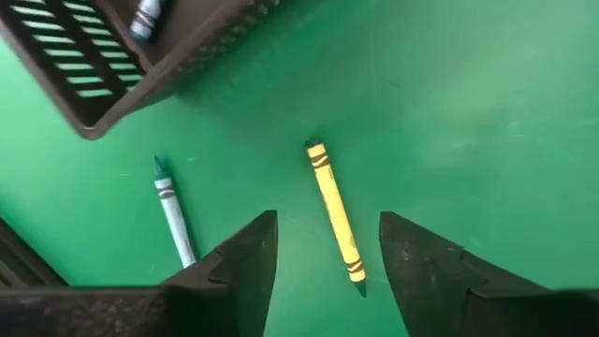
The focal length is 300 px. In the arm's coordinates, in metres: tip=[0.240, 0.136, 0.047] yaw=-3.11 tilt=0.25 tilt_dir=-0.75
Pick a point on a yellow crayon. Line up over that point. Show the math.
Yellow crayon: at (336, 215)
Spot straight below the gripper: (338, 192)
Error right in the image ≈ 0.000 m
Error up in the image ≈ -0.012 m
Image right, in the arm's axes = (cos(yaw), sin(yaw)) = (cos(-3.11), sin(-3.11)) = (-1.000, -0.032)
Image up, in the arm's axes = (-sin(yaw), cos(yaw)) = (0.032, -1.000)
Move = error right × image right + error up × image up = 0.000 × (-1.000, -0.032) + (-0.012) × (0.032, -1.000) = (0.000, 0.012) m
Goal = tip + move = (0.240, 0.136) + (0.000, 0.012) = (0.240, 0.148) m
Distance to move = √(0.000² + 0.012²) = 0.012 m
Already lined up (within 0.02 m)? 0.012 < 0.02, so yes
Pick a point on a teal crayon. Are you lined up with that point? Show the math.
Teal crayon: at (172, 210)
Spot straight below the gripper: (338, 192)
Error right in the image ≈ -0.097 m
Error up in the image ≈ -0.015 m
Image right, in the arm's axes = (cos(yaw), sin(yaw)) = (cos(-3.11), sin(-3.11)) = (-1.000, -0.032)
Image up, in the arm's axes = (-sin(yaw), cos(yaw)) = (0.032, -1.000)
Move = error right × image right + error up × image up = -0.097 × (-1.000, -0.032) + (-0.015) × (0.032, -1.000) = (0.097, 0.018) m
Goal = tip + move = (0.240, 0.136) + (0.097, 0.018) = (0.337, 0.154) m
Distance to move = √(0.097² + 0.018²) = 0.099 m
Lined up (within 0.02 m)? 0.099 ≥ 0.02, so no
